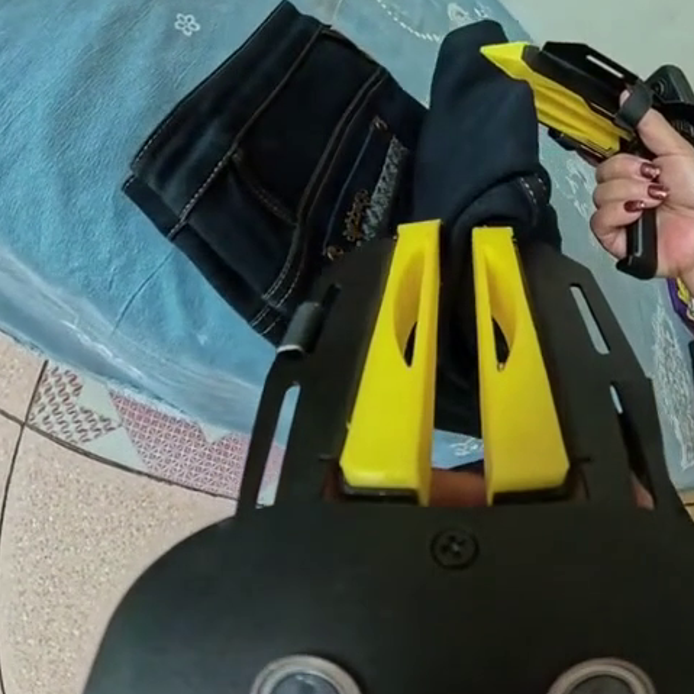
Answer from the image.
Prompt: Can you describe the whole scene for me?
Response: A black gripper with two yellow fingers is holding part of a dark pair of jeans that lies on a light blue cloth. At the upper right, a hand with dark red nail polish holds another black and yellow gripper. Speckled and patterned floor tiles show at the lower left.

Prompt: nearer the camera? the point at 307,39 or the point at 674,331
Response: The point at 307,39.

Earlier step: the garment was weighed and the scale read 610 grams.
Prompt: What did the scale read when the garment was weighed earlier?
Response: The scale read 610 grams.

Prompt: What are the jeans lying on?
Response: They are lying on a light blue cloth with white designs.

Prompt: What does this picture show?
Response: It shows dark jeans on a blue cloth being handled with black and yellow grippers, one of them held in a person's hand at the upper right.

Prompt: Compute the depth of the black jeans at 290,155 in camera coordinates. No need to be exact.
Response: 32 centimeters.

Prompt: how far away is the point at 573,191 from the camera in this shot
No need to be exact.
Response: 80 centimeters.

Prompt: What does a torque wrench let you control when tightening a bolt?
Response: How much turning force is applied

